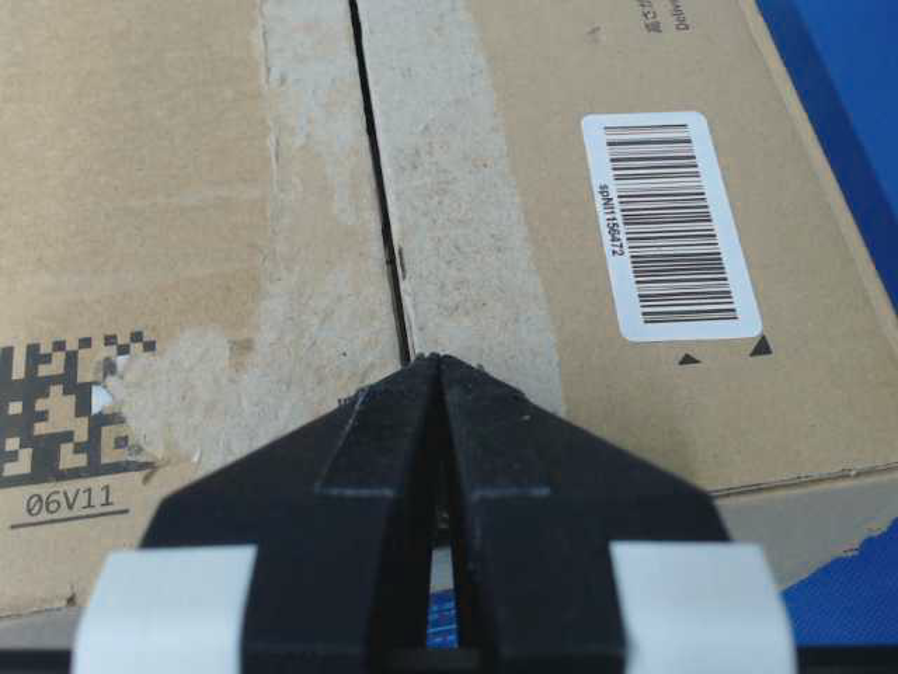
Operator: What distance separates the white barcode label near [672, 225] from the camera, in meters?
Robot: 0.180 meters.
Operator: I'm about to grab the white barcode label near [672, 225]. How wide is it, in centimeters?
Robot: 2.7 centimeters.
